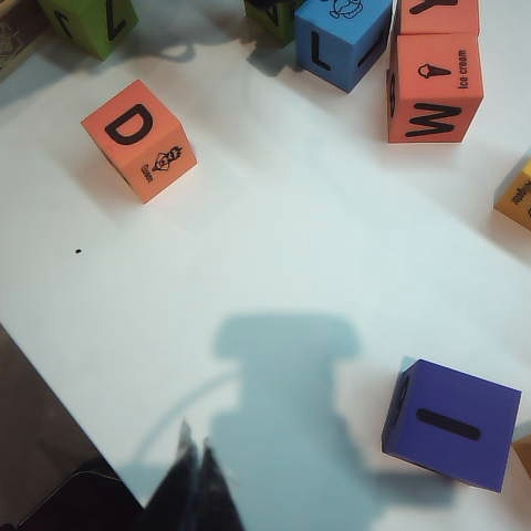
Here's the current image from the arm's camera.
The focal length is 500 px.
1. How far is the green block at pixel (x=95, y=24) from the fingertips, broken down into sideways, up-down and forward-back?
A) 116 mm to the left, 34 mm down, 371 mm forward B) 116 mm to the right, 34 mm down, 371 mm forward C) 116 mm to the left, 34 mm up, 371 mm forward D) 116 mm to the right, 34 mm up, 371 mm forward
C
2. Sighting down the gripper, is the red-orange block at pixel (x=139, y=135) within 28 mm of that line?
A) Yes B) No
B
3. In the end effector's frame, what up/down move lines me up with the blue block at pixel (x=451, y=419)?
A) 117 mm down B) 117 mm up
A
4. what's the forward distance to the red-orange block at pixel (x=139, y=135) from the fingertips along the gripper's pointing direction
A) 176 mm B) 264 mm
B
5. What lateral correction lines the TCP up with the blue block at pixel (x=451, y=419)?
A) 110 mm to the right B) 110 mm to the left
A
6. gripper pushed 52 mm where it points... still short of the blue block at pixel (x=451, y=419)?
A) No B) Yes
B
